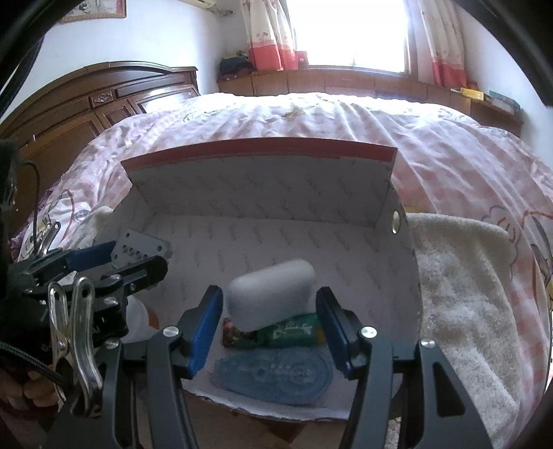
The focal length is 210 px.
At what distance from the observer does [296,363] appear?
115 mm

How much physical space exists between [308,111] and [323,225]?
0.314 meters

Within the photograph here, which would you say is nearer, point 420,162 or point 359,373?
point 359,373

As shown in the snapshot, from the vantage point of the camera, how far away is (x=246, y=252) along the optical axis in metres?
0.193

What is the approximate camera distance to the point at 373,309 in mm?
138

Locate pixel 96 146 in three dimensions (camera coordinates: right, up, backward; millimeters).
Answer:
(-541, 285, -460)

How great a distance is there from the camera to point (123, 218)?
209mm

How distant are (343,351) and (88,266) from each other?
0.655 feet

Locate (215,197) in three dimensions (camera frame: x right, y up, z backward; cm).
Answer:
(-5.3, 3.9, -20.9)

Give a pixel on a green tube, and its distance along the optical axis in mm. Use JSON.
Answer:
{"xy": [294, 329], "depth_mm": 130}

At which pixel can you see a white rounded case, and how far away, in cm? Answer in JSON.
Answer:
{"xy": [272, 294], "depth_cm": 10.8}

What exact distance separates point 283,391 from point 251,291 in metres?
0.069

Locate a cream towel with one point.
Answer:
[463, 276]

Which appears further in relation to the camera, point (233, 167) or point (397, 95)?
point (397, 95)

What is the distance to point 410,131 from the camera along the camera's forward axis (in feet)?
0.961

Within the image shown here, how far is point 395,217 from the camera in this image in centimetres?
13.7

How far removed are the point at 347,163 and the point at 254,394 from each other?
0.171 metres

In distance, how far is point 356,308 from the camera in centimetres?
14.1

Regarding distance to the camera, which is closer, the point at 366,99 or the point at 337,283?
the point at 337,283

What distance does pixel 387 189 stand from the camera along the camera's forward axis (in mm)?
146
